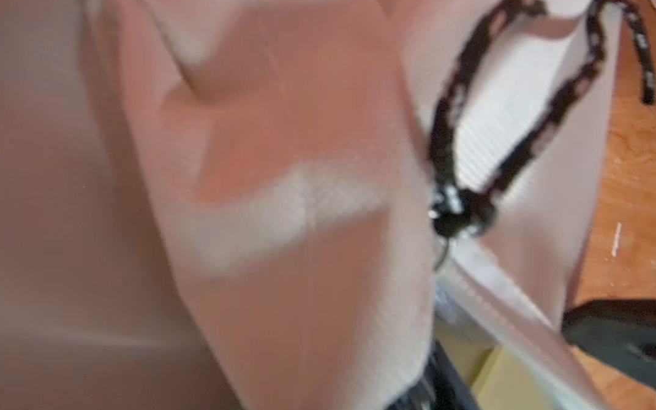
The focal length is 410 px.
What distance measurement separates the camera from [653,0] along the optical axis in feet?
0.949

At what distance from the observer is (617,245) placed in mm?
369

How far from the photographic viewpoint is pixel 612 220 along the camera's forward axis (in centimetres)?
35.1

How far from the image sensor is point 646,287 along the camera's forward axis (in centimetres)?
43.1

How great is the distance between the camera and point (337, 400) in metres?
0.085

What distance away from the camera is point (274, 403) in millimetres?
80

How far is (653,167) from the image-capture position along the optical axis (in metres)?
0.365

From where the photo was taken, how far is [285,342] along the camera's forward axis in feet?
0.294
